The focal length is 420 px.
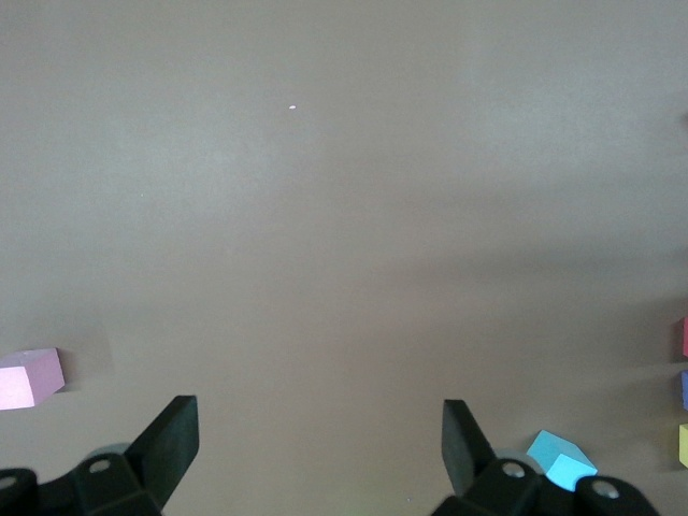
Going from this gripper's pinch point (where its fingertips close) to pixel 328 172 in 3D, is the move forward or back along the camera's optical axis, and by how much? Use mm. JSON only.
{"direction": "forward", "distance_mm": 391}

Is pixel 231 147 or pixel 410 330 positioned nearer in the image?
pixel 231 147

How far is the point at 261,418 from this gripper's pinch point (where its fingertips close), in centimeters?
51.0

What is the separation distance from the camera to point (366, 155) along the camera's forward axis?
1.809 feet

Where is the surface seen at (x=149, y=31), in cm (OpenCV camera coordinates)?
(-24.8, -29.1, 51.9)

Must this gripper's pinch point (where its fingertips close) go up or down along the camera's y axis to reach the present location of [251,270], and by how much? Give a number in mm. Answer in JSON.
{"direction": "up", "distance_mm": 51}

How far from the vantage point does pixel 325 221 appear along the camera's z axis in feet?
1.867

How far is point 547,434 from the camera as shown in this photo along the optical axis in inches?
24.74

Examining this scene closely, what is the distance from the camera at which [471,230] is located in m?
0.573

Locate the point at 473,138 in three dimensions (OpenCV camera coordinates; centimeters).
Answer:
(16.6, -16.4, 54.7)

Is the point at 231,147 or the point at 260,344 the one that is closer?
the point at 231,147

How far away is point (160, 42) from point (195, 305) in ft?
1.141

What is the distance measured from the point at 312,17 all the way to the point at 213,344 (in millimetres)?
459

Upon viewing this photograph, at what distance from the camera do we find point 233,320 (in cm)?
59.8

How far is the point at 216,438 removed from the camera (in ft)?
2.084

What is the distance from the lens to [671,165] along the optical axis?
1.823 ft

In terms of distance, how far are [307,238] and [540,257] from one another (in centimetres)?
32.5

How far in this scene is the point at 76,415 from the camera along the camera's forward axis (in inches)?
24.66

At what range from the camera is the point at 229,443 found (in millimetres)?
637

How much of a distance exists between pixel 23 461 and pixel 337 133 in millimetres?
689

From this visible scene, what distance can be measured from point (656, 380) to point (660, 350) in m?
0.046

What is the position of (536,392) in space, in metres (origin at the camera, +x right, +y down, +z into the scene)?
(0.284, 0.196, 0.622)

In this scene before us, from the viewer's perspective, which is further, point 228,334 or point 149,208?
point 228,334

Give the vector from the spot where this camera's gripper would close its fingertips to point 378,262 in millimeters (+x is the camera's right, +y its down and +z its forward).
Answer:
(54, -62, 417)

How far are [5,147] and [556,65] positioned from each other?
0.727 metres
